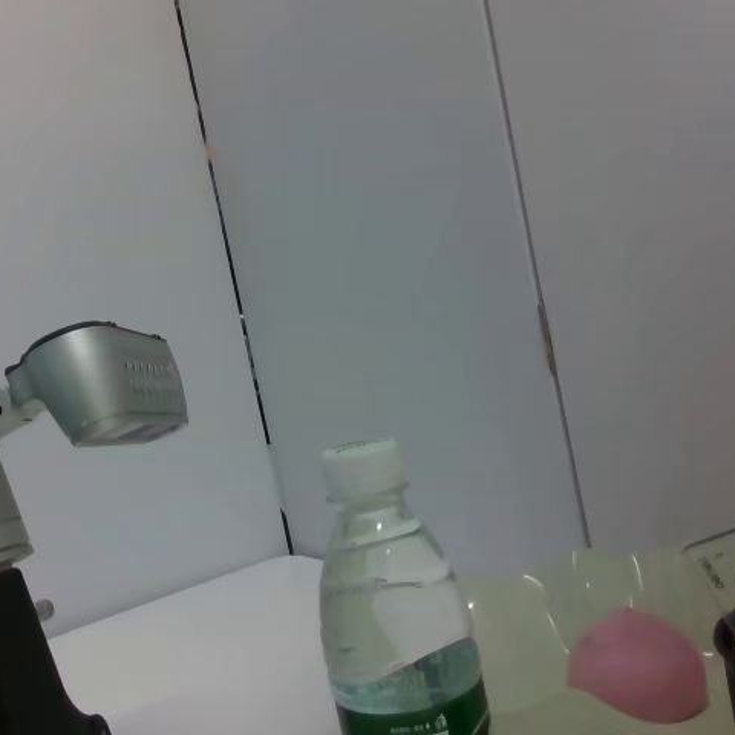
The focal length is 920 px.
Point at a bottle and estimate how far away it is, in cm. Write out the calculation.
Position in the image: (398, 646)
Edge pixels: (321, 606), (455, 582)
Apparent size = sqrt((455 - 321)^2 + (606 - 582)^2) = 136 px
Actual size: about 5.3 cm
Distance = focal length * actual size / apparent size = 920 * 5.3 / 136 = 35.9 cm
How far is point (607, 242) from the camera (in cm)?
54.8
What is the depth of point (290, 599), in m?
0.796
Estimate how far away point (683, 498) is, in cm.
54.0
